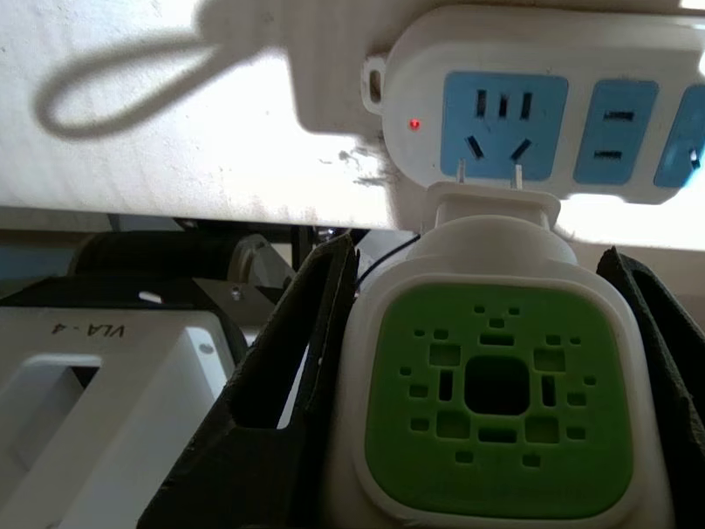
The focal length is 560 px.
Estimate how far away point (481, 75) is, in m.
0.146
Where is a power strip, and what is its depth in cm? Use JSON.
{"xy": [646, 109], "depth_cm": 15.0}
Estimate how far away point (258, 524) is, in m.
0.066
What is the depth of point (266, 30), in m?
0.165
